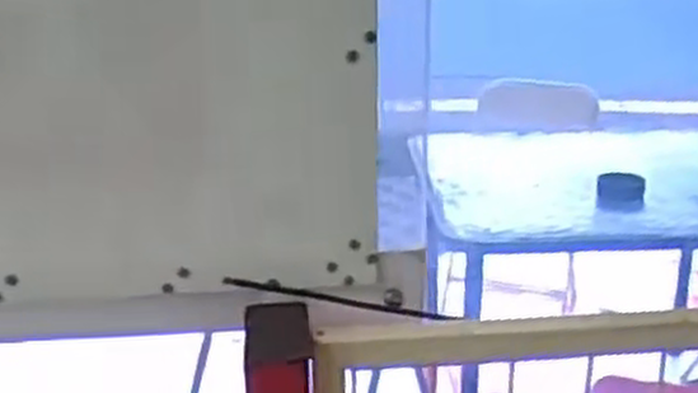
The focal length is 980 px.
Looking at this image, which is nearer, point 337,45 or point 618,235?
point 337,45

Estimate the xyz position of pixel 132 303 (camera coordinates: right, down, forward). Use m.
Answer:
(-0.128, 0.064, 0.587)

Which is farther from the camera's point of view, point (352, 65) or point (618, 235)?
point (618, 235)

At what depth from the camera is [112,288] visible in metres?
0.58

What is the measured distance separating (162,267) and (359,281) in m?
0.12

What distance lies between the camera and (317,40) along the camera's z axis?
0.55 m

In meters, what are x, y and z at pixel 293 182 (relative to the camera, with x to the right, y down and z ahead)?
(-0.032, -0.008, 0.568)

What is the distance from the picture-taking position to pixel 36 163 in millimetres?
560

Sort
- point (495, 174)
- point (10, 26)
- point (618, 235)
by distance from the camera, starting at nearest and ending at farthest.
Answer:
point (10, 26), point (618, 235), point (495, 174)

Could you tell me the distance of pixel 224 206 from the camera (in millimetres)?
575

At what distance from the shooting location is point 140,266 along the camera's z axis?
58.1 cm

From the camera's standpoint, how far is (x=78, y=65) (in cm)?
54.6

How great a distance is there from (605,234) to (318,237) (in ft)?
5.68

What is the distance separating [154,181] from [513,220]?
5.184ft

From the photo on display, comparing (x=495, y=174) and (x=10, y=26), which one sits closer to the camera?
(x=10, y=26)

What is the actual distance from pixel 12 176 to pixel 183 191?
0.304 feet

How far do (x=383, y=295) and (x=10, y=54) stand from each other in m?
0.25

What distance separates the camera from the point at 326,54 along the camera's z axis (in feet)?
1.79

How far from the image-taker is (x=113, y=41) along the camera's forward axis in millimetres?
545

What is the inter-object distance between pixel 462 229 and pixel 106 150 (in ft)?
5.09

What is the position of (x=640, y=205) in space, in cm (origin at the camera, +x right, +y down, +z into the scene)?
(68.2, 2.1, 224.4)

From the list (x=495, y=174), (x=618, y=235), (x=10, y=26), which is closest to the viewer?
(x=10, y=26)

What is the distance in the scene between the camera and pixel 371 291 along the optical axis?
59.3 centimetres
